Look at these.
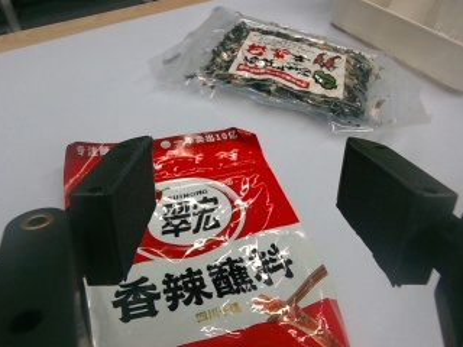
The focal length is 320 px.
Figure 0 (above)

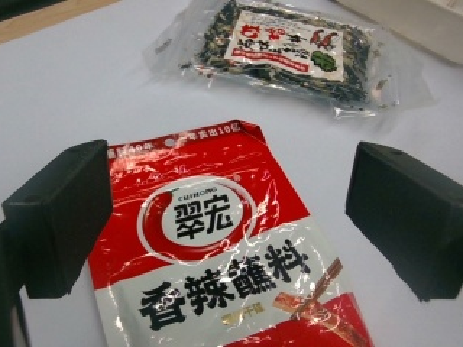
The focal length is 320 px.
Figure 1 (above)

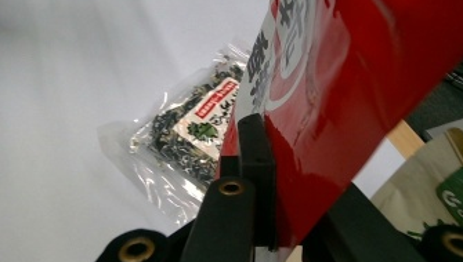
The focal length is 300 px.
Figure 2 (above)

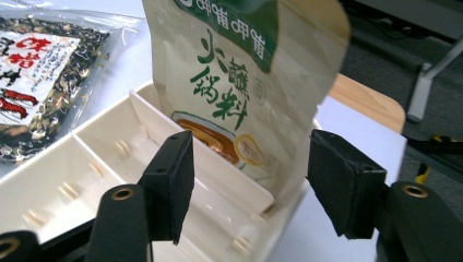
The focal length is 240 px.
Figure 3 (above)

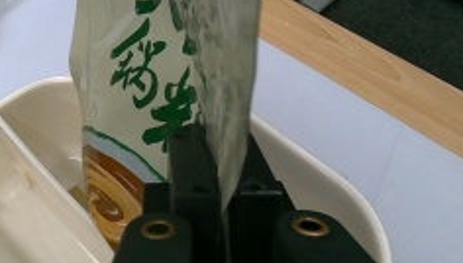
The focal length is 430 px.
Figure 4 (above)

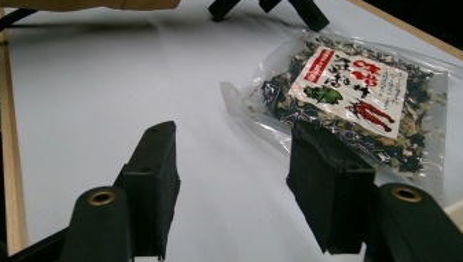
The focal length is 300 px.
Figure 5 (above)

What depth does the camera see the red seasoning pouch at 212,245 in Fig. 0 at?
21.2cm
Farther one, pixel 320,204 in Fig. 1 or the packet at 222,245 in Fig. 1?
pixel 320,204 in Fig. 1
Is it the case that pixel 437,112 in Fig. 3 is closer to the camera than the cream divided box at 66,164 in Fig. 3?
no
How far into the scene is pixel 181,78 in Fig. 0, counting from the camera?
31.1cm
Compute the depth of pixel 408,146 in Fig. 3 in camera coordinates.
108.2cm
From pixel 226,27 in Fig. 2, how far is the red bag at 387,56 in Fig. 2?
48.1cm
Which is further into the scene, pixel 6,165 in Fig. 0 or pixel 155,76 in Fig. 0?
pixel 155,76 in Fig. 0
